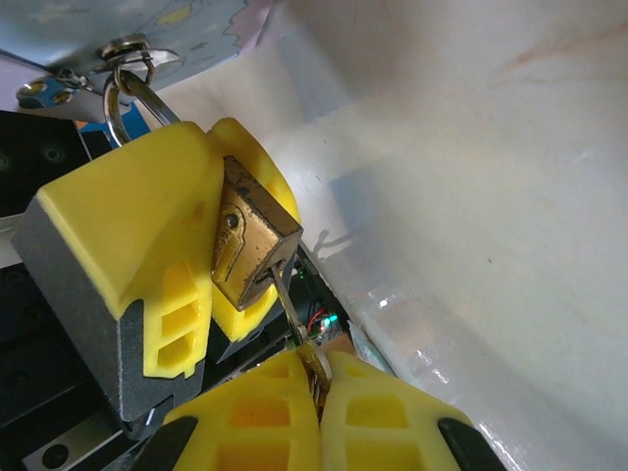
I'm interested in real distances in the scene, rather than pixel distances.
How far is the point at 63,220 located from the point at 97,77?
0.045 meters

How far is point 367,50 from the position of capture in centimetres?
7.0

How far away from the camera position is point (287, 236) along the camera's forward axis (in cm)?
8.3

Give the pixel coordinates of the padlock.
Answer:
[250,244]

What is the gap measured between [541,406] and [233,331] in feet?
0.260

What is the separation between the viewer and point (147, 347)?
89 millimetres

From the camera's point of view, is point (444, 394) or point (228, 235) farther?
point (444, 394)

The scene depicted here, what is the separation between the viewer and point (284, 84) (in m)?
0.145

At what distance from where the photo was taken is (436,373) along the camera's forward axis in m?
0.141

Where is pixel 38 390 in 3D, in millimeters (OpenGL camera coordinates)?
(-79, -45, -110)

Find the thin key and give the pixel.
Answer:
(287,298)

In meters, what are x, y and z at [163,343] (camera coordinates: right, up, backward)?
(-0.036, -0.026, -0.093)

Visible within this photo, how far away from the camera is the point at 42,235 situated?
0.282 ft

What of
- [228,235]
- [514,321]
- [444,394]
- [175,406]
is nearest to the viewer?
[514,321]

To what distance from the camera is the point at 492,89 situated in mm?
45

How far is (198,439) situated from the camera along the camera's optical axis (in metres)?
0.058

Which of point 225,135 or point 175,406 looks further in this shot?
point 175,406
